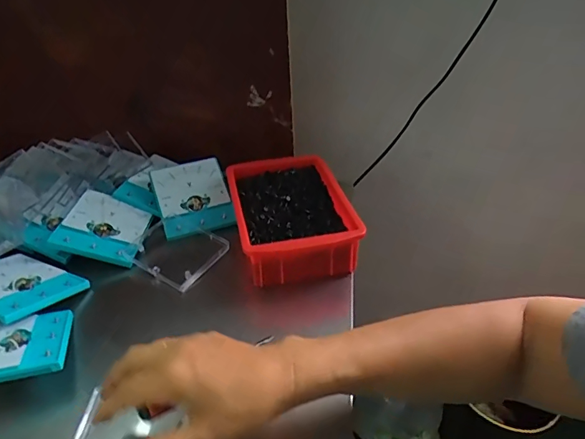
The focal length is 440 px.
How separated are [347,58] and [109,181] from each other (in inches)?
14.57

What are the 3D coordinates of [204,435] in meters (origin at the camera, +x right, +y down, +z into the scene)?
(-0.057, 0.141, 0.289)

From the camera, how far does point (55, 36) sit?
0.61m

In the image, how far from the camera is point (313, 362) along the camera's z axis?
1.034 ft

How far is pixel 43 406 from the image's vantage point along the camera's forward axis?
0.39 m

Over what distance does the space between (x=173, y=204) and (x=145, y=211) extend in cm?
3.9

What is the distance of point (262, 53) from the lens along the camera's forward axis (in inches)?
22.99

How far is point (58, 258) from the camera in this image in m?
0.53

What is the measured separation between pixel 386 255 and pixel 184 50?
25.55 inches

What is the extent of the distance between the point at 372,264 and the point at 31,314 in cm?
74.5

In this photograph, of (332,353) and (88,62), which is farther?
(88,62)

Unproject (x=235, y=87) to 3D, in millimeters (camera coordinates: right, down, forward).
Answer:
(-79, -184, 618)

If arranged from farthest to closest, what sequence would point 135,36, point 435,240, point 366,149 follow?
point 435,240 → point 366,149 → point 135,36

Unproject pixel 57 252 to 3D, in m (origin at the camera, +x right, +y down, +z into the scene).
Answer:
(-0.278, 0.039, 0.525)

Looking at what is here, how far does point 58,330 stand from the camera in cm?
43.1

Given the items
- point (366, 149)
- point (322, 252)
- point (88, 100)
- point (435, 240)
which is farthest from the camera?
point (435, 240)

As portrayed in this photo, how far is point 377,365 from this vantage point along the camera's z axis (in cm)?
31.8

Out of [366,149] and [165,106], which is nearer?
[165,106]

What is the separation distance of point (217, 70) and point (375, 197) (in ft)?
1.33

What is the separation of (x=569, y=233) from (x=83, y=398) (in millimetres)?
1042

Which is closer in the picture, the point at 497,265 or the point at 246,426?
the point at 246,426

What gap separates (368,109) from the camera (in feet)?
2.38

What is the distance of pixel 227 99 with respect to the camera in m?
0.63
